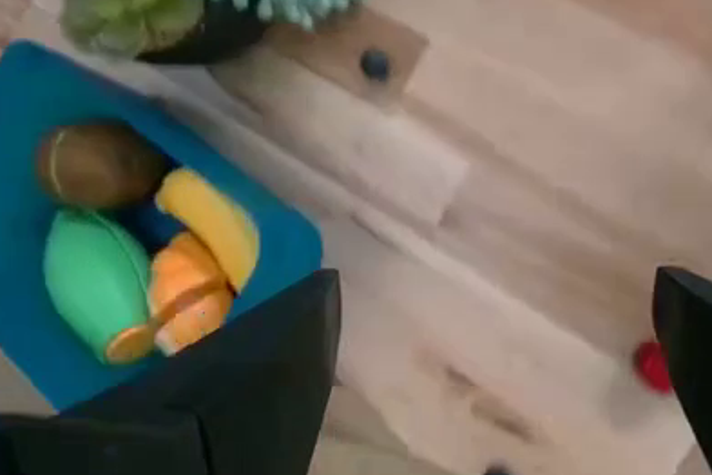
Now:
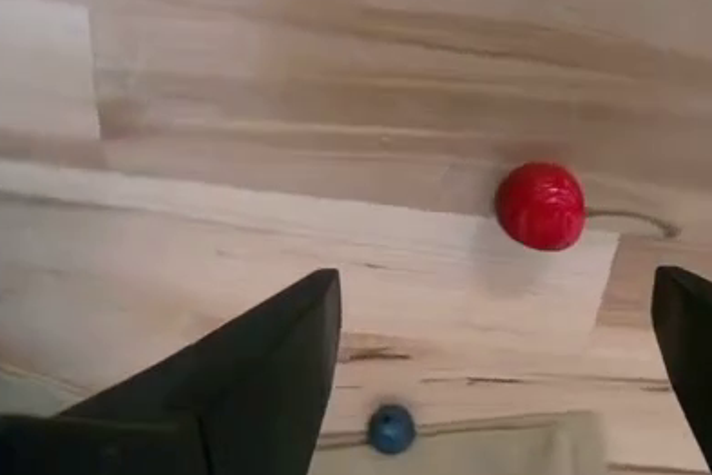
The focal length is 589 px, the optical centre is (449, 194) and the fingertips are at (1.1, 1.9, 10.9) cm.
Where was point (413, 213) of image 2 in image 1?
[581, 342]
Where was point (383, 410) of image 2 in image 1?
[497, 471]
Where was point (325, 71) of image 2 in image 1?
[569, 241]
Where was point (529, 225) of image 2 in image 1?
[649, 373]
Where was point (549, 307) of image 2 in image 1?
[642, 450]
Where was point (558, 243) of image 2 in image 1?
[664, 391]
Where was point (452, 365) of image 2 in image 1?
[559, 463]
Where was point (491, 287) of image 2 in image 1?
[610, 415]
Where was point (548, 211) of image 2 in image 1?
[664, 367]
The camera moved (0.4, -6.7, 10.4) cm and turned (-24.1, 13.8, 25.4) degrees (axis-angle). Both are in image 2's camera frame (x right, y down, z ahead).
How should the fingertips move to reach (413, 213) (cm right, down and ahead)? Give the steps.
Same point in image 1: (581, 342)
Lens distortion: small
With the camera's turn undone = (581, 342) rotated by (24.1, -13.8, -25.4) degrees = (434, 58)
Disparity in y = 58 - 213 = -155 px
Pixels from centre = 58 - 194 = -136 px
Depth = (focal length · move down - pixels from centre · move ahead) / disparity = (589 · (-6.7) - (-136) · 10.4) / (-155) = (-3946.3 - (-1414.4)) / (-155) = -2531.9 / (-155) = 16.3 cm
Right of the camera = (x - centre x) · depth / focal length = (413 - 449) · 16.3 / 589 = -1.0 cm
Down from the camera = (y - centre y) · depth / focal length = (213 - 194) · 16.3 / 589 = 0.5 cm
From the fingertips = (right, down, depth) - fingertips = (-1.0, 0.5, 16.3) - (1.1, 1.9, 10.9) = (-2.1, -1.4, 5.4) cm
Is that point where the fingertips would close? no
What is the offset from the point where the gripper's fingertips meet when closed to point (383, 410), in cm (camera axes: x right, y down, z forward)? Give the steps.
Same point in image 1: (497, 471)
Lens distortion: small
With the camera's turn undone = (497, 471) rotated by (24.1, -13.8, -25.4) degrees = (411, 199)
Disparity in y = 199 - 410 = -211 px
Pixels from centre = 199 - 194 = 5 px
Depth = (focal length · move down - pixels from centre · move ahead) / disparity = (589 · (-6.7) - 5 · 10.4) / (-211) = (-3946.3 - 52) / (-211) = -3998.3 / (-211) = 18.9 cm
Right of the camera = (x - centre x) · depth / focal length = (383 - 449) · 18.9 / 589 = -2.1 cm
Down from the camera = (y - centre y) · depth / focal length = (410 - 194) · 18.9 / 589 = 6.9 cm
From the fingertips = (right, down, depth) - fingertips = (-2.1, 6.9, 18.9) - (1.1, 1.9, 10.9) = (-3.2, 5.0, 8.0) cm
Is that point where the fingertips would close? no
